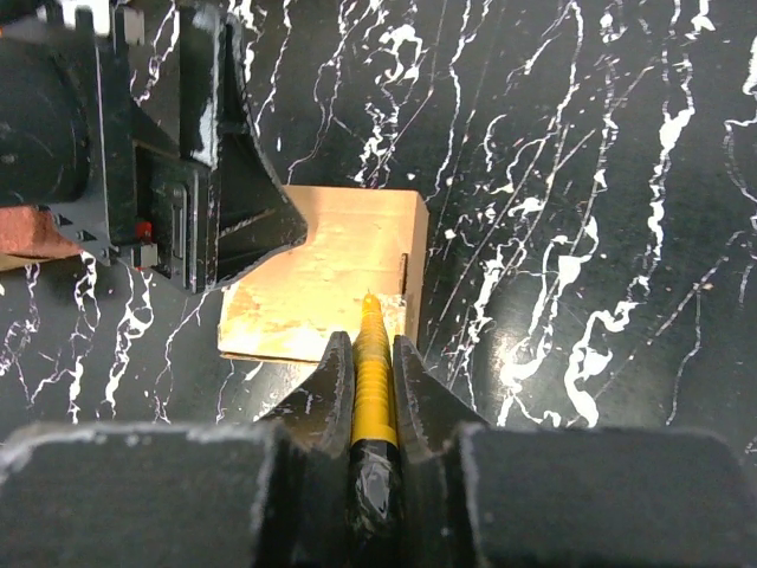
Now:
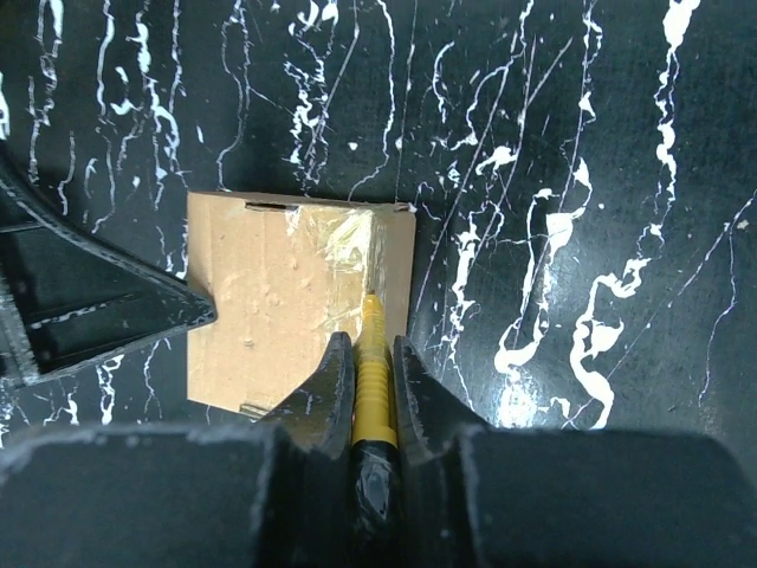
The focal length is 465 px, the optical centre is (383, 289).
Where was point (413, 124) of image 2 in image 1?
[463, 169]
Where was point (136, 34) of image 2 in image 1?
[243, 57]
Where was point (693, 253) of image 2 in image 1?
[670, 303]
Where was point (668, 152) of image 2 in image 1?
[658, 223]
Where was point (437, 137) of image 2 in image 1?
[481, 182]
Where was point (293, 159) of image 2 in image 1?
[358, 178]
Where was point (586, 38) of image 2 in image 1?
[604, 131]
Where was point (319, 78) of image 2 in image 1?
[393, 120]
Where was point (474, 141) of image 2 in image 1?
[511, 190]
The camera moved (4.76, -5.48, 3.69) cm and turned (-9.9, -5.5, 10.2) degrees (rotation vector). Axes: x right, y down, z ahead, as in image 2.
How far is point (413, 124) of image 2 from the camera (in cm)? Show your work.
Match in image 1: (463, 169)
Lens distortion: small
Without the rotation = (463, 169) rotated by (9.9, 5.5, -10.2) degrees = (484, 57)
Disparity in x = 484 - 413 = 71 px
Pixels from centre = 484 - 383 = 101 px
Depth = (focal length * move right - pixels from centre * move ahead) / disparity = (465 * 4.76 - 101 * 3.69) / 71 = (2213.4 - 372.69) / 71 = 1840.71 / 71 = 25.9 cm
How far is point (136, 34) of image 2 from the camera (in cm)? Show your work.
Match in image 1: (243, 57)
Lens distortion: small
Without the rotation = (243, 57) rotated by (9.9, 5.5, -10.2) degrees = (230, -16)
Disparity in x = 230 - 136 = 94 px
Pixels from centre = 230 - 383 = -153 px
Depth = (focal length * move right - pixels from centre * move ahead) / disparity = (465 * 4.76 - (-153) * 3.69) / 94 = (2213.4 - (-564.57)) / 94 = 2777.97 / 94 = 29.6 cm
